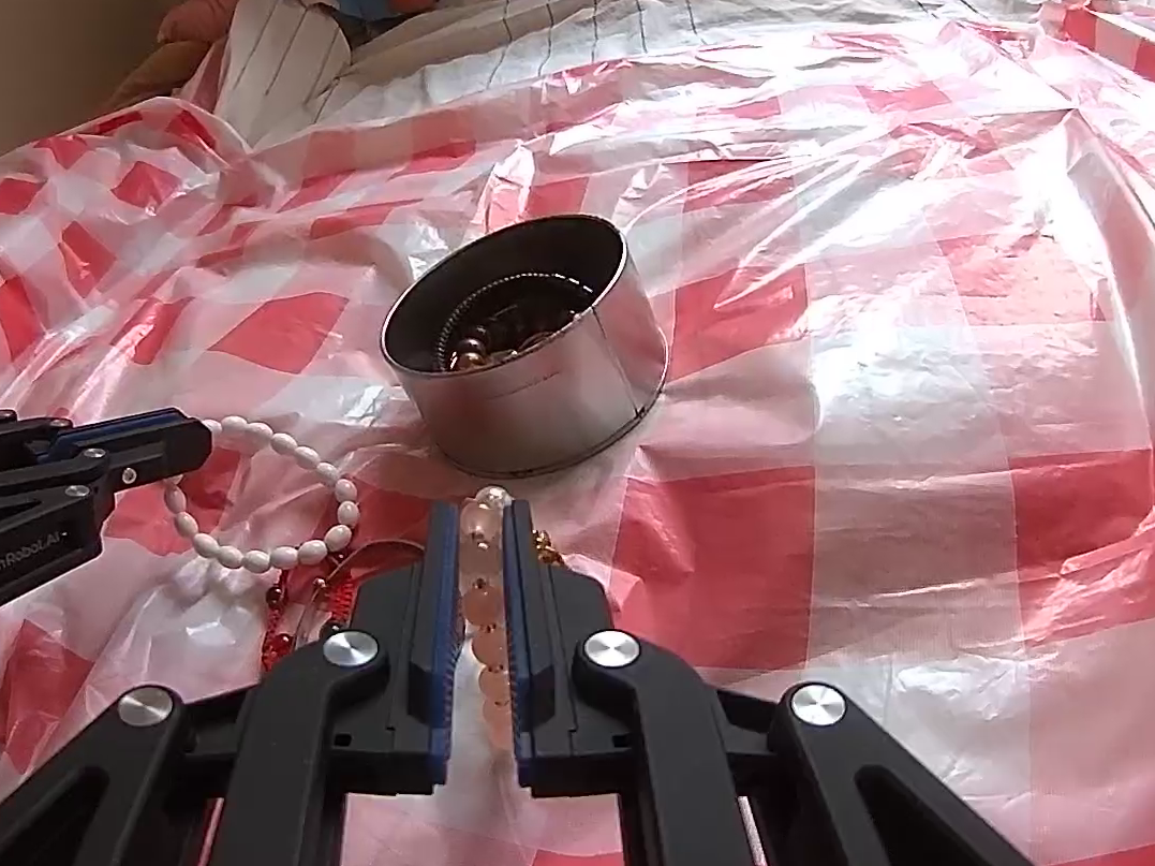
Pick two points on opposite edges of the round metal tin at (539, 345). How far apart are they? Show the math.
True size ≈ 8.6 cm
Edges: (418, 409), (643, 292)
Size in pixels = √((643 − 418)² + (409 − 292)²) = 254 px
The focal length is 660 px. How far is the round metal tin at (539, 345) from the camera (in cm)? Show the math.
Distance = focal length × true size / size in pixels = 660 × 8.6 / 254 = 22.3 cm
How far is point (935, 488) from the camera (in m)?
0.142
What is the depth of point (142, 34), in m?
1.052
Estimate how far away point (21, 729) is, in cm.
16.5
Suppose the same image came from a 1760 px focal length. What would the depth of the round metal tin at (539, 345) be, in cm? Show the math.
Distance = focal length × true size / size in pixels = 1760 × 8.6 / 254 = 59.6 cm
